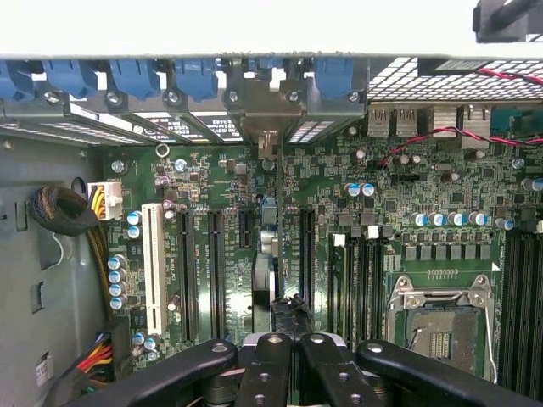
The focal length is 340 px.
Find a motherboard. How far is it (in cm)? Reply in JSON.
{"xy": [389, 250], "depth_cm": 22.9}
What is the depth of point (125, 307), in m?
0.227
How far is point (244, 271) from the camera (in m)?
0.229
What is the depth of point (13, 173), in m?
0.152
